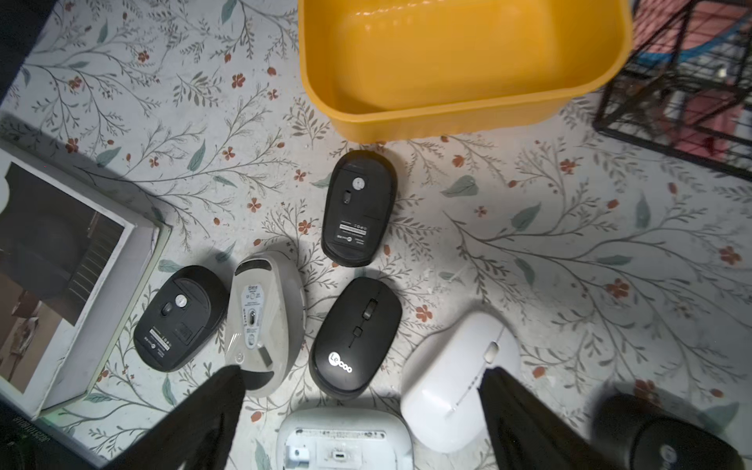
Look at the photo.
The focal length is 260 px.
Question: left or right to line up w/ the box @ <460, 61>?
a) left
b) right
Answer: b

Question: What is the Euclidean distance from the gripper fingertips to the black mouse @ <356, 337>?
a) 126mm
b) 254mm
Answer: a

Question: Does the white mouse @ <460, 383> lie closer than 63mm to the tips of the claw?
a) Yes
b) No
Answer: b

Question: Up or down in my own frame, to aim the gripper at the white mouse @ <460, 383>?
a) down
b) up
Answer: a

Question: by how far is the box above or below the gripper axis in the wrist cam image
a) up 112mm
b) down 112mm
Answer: a

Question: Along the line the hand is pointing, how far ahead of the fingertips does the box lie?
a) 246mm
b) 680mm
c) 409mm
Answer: a

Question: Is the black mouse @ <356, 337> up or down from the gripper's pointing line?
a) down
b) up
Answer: a

